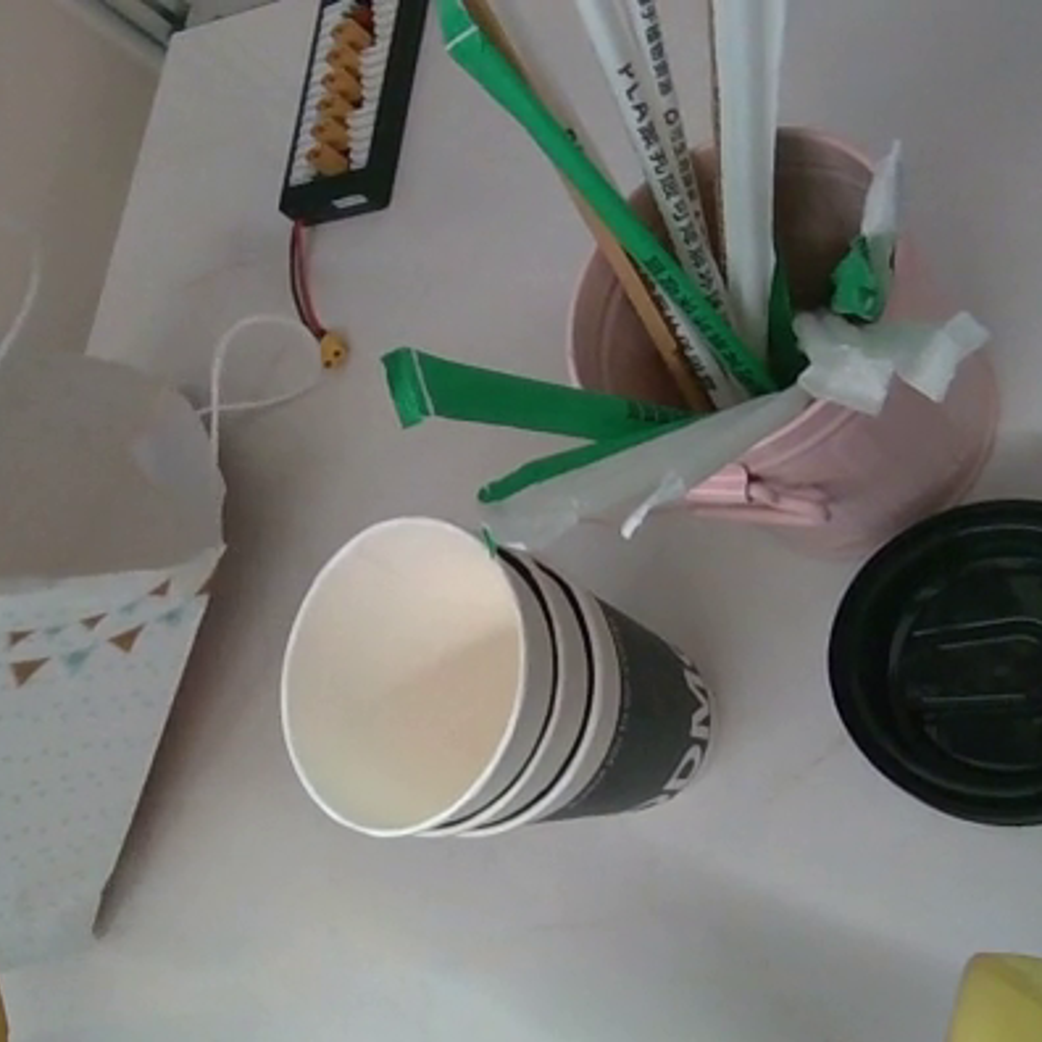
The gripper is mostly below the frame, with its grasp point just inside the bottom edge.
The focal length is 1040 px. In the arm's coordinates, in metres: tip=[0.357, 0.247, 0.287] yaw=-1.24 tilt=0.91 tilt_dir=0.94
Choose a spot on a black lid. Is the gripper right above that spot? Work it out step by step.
Black lid: at (1009, 643)
Where the gripper would land: (1016, 922)
Error right in the picture: about 0.010 m
Error up in the picture: about 0.079 m
Picture right, in the arm's axes = (cos(yaw), sin(yaw)) = (cos(-1.24), sin(-1.24)) = (0.325, -0.946)
Picture up, in the arm's axes = (-sin(yaw), cos(yaw)) = (0.946, 0.325)
Move = error right * picture right + error up * picture up = 0.010 * (0.325, -0.946) + 0.079 * (0.946, 0.325) = (0.078, 0.016) m
Target = tip + move = (0.357, 0.247) + (0.078, 0.016) = (0.435, 0.263) m
Length of the move = sqrt(0.078^2 + 0.016^2) = 0.080 m
Lined up (within 0.02 m)? 0.080 >= 0.02, so no
